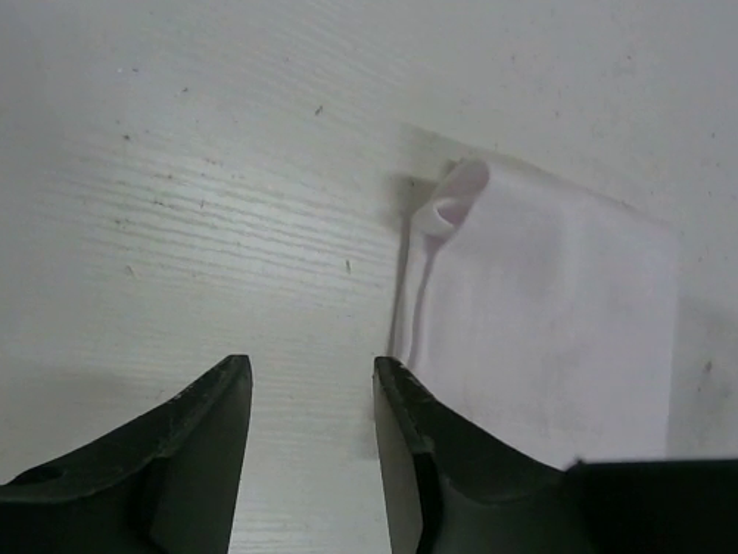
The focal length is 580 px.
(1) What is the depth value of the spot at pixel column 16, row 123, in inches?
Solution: It's roughly 7.0 inches from the lens.
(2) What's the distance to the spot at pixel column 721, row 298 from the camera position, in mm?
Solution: The depth is 417 millimeters.
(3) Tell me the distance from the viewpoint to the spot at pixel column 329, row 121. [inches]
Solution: Estimated at 9.5 inches.
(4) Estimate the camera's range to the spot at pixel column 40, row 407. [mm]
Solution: It's about 179 millimeters away.
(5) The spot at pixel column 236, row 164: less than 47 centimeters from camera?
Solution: yes
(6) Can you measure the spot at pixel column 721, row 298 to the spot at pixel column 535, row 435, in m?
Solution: I'd say 0.210 meters.
